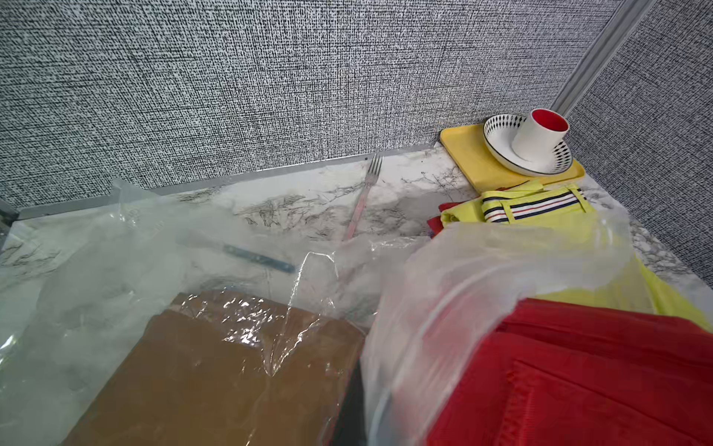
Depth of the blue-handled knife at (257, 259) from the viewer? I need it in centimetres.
38.1 cm.

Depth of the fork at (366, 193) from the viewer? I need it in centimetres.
47.5 cm.

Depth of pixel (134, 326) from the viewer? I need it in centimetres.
31.5 cm.

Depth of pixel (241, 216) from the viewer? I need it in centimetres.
41.9 cm.

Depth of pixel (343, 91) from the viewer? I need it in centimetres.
46.1 cm.

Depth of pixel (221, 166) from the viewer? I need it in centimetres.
47.3 cm.

